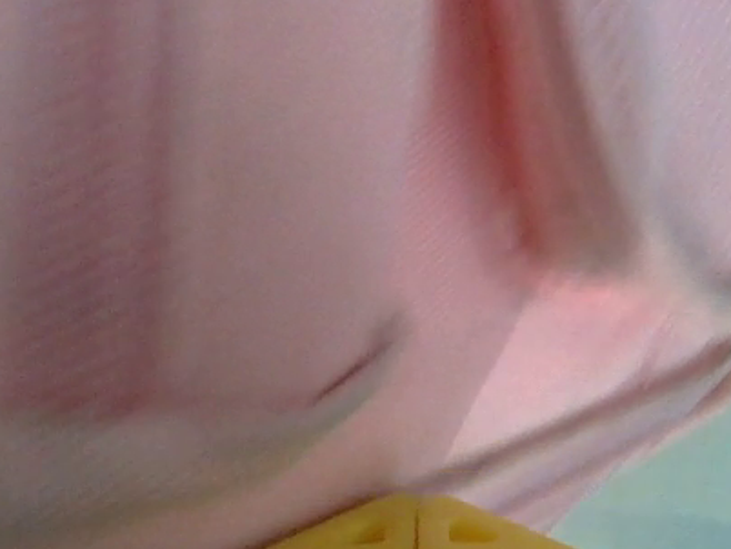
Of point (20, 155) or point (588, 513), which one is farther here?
point (588, 513)

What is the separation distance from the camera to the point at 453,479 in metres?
0.10

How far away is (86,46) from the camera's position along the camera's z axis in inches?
2.31

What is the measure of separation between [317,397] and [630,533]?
0.22 m

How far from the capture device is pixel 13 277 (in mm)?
60

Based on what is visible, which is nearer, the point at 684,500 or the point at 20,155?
the point at 20,155

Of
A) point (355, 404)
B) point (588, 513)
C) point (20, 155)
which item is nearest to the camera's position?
point (20, 155)

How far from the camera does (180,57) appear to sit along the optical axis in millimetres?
62

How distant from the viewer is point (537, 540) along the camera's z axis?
0.08 m

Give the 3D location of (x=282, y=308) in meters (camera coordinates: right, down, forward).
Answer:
(-0.008, 0.003, 0.074)

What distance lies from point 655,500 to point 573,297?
0.655 ft

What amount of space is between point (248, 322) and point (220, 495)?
0.02 meters

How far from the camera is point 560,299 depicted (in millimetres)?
106

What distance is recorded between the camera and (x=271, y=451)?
78mm

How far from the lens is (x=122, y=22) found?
5.9 centimetres

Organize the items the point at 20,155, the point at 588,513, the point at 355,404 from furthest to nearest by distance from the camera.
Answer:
the point at 588,513
the point at 355,404
the point at 20,155

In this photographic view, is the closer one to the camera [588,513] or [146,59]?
[146,59]

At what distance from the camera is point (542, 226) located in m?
0.10

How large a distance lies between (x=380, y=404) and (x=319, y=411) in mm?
10

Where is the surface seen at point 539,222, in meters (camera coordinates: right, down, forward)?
(0.024, -0.007, 0.099)

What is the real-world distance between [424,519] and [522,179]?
0.04m

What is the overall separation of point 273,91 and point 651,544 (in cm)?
25.7

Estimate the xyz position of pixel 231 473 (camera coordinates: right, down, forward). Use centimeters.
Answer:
(-1.4, 2.1, 7.6)
